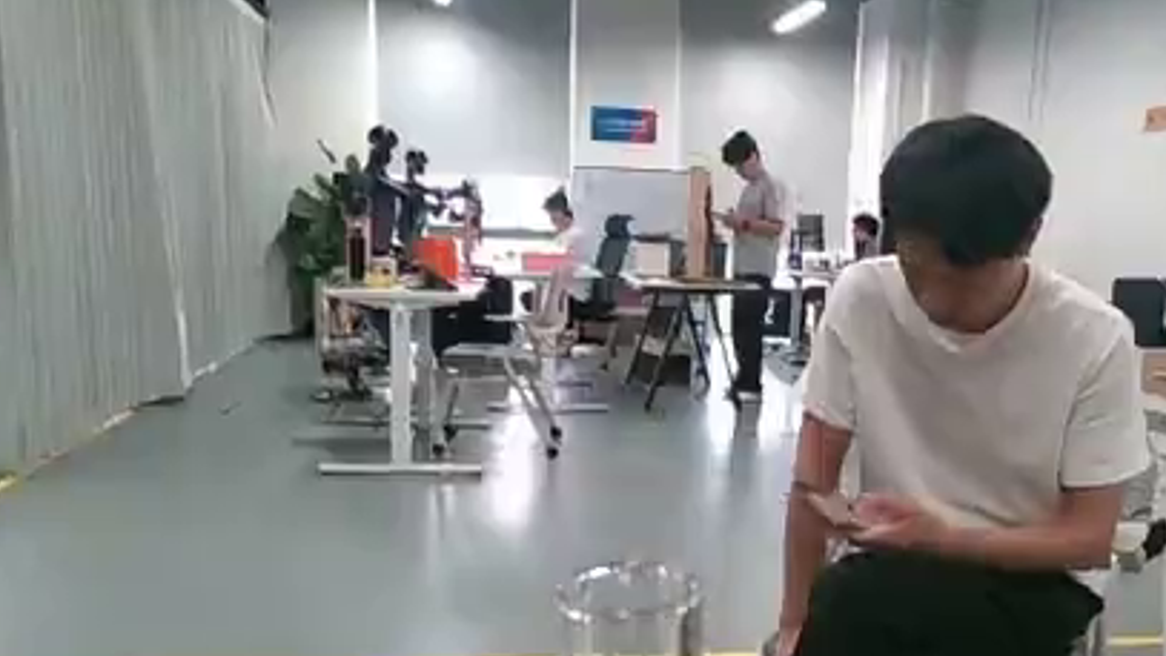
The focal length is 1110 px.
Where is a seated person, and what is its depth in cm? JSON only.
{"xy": [955, 451], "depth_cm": 148.9}
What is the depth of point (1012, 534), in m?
1.449
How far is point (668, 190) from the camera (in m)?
6.513
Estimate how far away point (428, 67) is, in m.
6.442
